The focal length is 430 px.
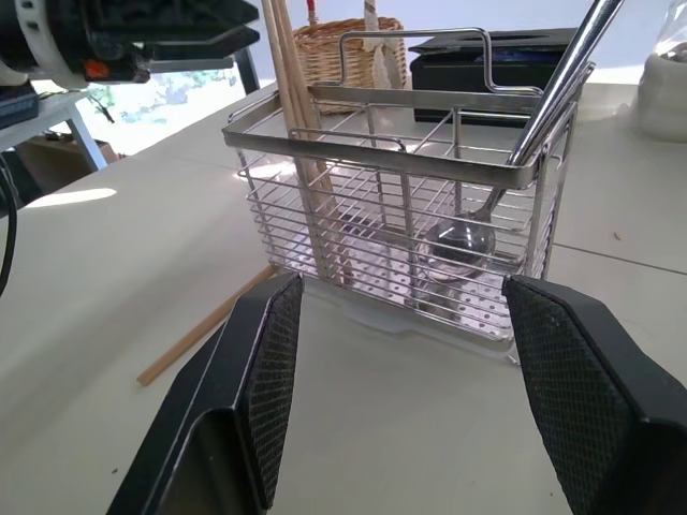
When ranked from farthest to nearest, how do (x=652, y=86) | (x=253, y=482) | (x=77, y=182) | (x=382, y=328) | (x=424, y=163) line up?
(x=77, y=182) → (x=652, y=86) → (x=382, y=328) → (x=424, y=163) → (x=253, y=482)

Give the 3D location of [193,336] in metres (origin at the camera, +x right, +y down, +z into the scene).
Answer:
(-0.114, 0.062, 0.335)

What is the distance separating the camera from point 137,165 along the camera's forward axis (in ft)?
2.156

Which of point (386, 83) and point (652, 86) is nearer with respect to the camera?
point (652, 86)

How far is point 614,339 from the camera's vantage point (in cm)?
6.7

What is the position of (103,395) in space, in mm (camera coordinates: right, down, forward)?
(-171, 99, 306)

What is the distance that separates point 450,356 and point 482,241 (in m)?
0.079

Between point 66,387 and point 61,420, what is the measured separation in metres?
0.030

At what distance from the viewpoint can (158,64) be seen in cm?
25.7

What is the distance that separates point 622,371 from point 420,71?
549 millimetres

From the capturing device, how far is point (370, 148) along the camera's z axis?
217mm

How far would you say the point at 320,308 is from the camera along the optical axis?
33.6 cm

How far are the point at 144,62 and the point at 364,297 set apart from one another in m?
0.218

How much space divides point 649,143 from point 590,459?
1.713 ft

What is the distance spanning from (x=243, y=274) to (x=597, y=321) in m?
0.344

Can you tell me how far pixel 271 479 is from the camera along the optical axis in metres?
0.069

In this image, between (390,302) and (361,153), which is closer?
(361,153)

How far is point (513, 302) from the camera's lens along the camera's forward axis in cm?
9.8

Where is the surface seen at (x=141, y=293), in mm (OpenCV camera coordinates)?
(-185, 32, 396)

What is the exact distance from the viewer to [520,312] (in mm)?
94

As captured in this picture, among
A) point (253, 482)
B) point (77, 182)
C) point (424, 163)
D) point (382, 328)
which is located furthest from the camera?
point (77, 182)

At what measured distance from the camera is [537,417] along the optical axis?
0.083 metres

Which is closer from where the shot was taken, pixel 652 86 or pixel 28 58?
pixel 28 58
